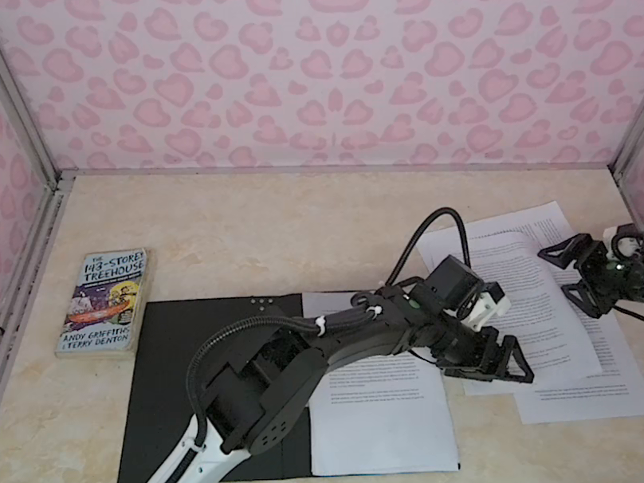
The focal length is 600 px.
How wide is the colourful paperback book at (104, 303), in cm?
13.6
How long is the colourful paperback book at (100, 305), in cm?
20.4
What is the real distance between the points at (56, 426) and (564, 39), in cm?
105.5
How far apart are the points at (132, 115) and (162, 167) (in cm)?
14.0
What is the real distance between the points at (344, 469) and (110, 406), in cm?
36.9
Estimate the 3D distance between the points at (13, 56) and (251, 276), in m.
0.574
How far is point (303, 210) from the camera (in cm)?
117.5
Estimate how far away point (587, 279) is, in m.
0.898
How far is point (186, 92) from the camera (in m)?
1.128
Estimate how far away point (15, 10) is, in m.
0.988
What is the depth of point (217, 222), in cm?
115.6
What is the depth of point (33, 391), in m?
0.937
